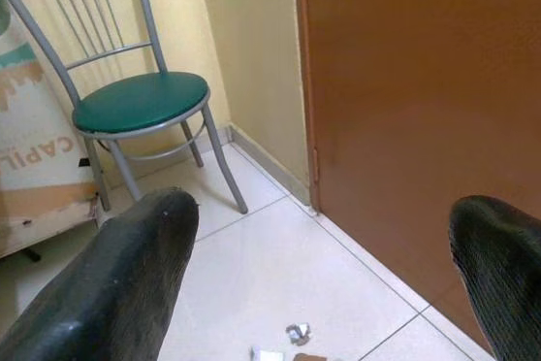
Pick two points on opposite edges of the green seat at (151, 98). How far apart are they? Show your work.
True size ≈ 33.2 cm
Endpoints: (72, 119), (207, 85)
Size in the image = √((207 - 72)² + (119 - 85)²) = 139 px
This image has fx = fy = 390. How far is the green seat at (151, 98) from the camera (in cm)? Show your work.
Distance = focal length · true size / size in the image = 390 · 33.2 / 139 = 93.2 cm
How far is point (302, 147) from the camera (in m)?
1.10
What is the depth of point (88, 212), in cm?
112.4
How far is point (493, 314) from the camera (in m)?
0.08
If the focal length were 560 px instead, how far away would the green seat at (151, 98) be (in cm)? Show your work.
Distance = focal length · true size / size in the image = 560 · 33.2 / 139 = 133.8 cm
